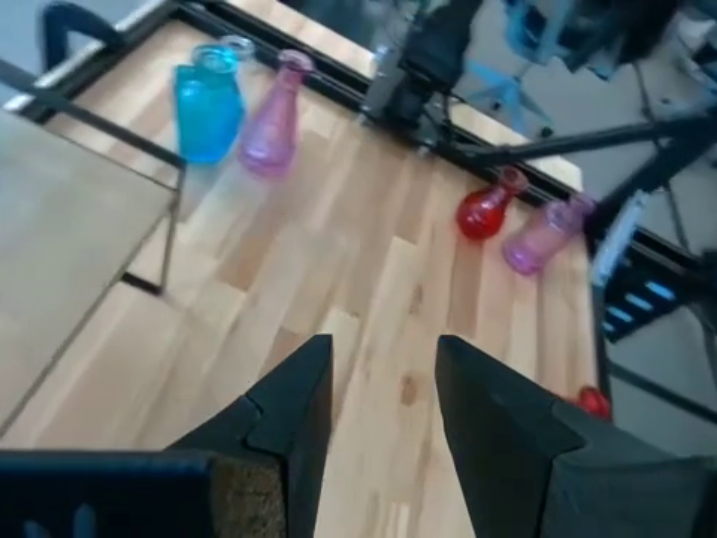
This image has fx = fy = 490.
Relative to the blue vase near [211, 109], where is the slim pink vase near [271, 135] along the camera's left/right, up/down and forward/back axes? (in mm) Positive means right and down and forward.
(+53, +10, +61)
Based on the image, is the blue vase near [211, 109] more than 48 mm across?
yes
